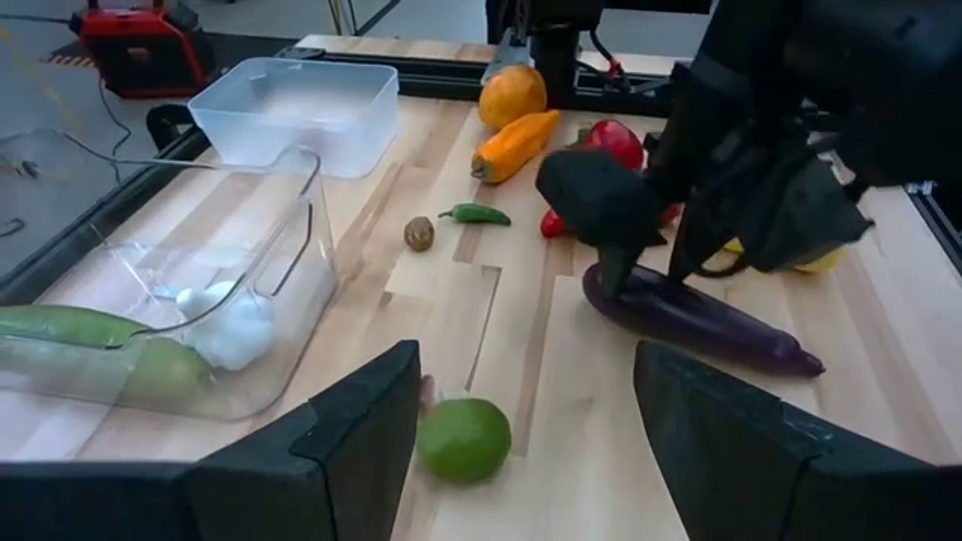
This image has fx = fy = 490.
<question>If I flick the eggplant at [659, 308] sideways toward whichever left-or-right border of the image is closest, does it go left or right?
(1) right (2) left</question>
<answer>1</answer>
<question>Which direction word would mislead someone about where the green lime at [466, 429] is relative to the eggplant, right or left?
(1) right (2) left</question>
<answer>1</answer>
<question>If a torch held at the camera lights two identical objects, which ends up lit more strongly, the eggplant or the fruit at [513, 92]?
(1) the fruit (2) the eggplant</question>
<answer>2</answer>
